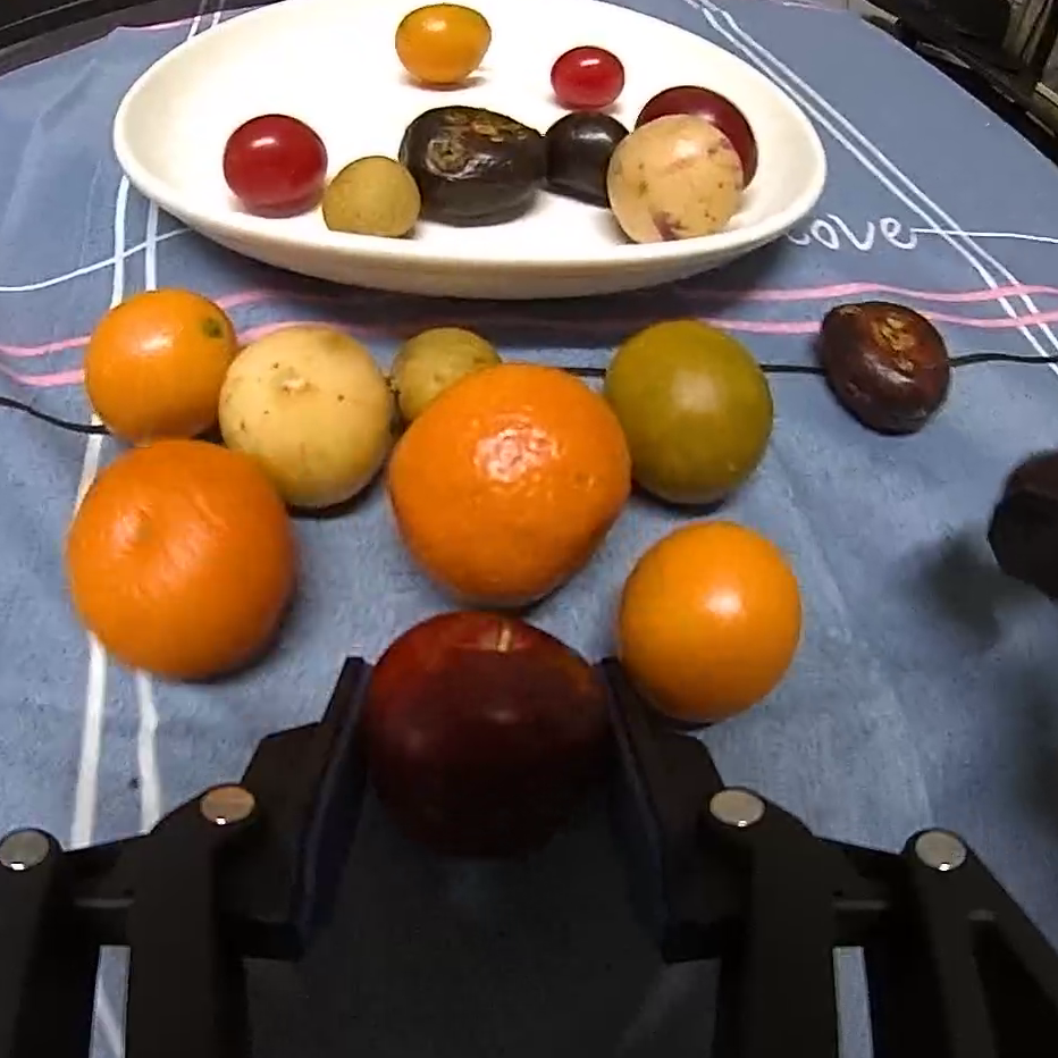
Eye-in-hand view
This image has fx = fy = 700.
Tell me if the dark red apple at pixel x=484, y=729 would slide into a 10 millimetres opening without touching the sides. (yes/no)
no
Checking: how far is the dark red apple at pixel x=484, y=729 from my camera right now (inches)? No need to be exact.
The dark red apple at pixel x=484, y=729 sits about 4 inches away.
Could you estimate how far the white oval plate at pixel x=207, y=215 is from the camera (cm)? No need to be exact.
Looks like 15 centimetres.
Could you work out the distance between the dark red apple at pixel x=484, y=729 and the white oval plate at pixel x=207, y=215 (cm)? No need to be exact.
14 centimetres or so.
